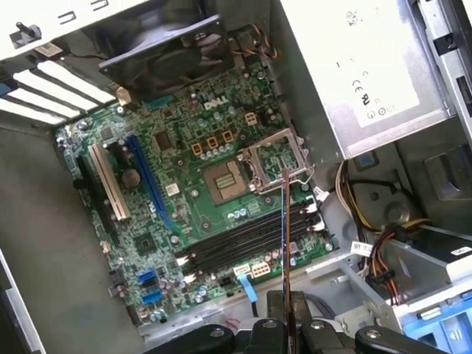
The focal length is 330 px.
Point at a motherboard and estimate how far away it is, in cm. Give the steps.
Pixel: (176, 173)
Edge pixels: (95, 228), (306, 153)
Size in pixels = √((306 - 95)² + (228 - 153)²) = 224 px
Real size ≈ 24.9 cm
Depth = focal length × real size / size in pixels = 330 × 24.9 / 224 = 36.7 cm
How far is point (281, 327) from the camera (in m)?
0.11
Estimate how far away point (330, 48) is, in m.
0.21
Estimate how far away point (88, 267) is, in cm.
33.5
